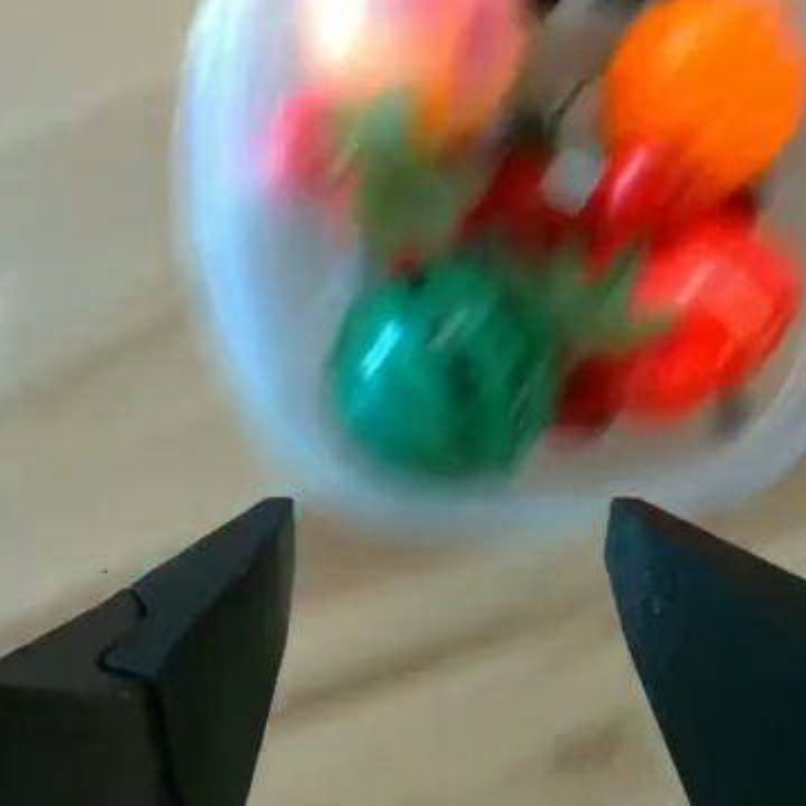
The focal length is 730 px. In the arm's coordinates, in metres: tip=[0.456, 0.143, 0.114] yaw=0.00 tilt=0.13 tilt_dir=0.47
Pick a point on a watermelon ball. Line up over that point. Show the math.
Watermelon ball: at (446, 343)
Where the gripper would land: (418, 425)
Offset right in the image ~ 0.006 m
Offset up in the image ~ 0.018 m
Image right, in the arm's axes = (cos(yaw), sin(yaw)) = (cos(0.00), sin(0.00)) = (1.000, 0.000)
Image up, in the arm's axes = (-sin(yaw), cos(yaw)) = (0.000, 1.000)
Move = offset right * image right + offset up * image up = 0.006 * (1.000, 0.000) + 0.018 * (0.000, 1.000) = (0.006, 0.018) m
Target = tip + move = (0.456, 0.143) + (0.006, 0.018) = (0.462, 0.161) m
Length of the move = sqrt(0.006**2 + 0.018**2) = 0.019 m
Lined up already (within 0.02 m)? 0.019 < 0.02, so yes
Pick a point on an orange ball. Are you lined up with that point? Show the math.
Orange ball: at (710, 68)
Where the gripper would land: (418, 425)
Offset right in the image ~ 0.069 m
Offset up in the image ~ 0.077 m
Image right, in the arm's axes = (cos(yaw), sin(yaw)) = (cos(0.00), sin(0.00)) = (1.000, 0.000)
Image up, in the arm's axes = (-sin(yaw), cos(yaw)) = (0.000, 1.000)
Move = offset right * image right + offset up * image up = 0.069 * (1.000, 0.000) + 0.077 * (0.000, 1.000) = (0.069, 0.077) m
Target = tip + move = (0.456, 0.143) + (0.069, 0.077) = (0.525, 0.220) m
Length of the move = sqrt(0.069**2 + 0.077**2) = 0.103 m
Lined up (within 0.02 m)? 0.103 >= 0.02, so no
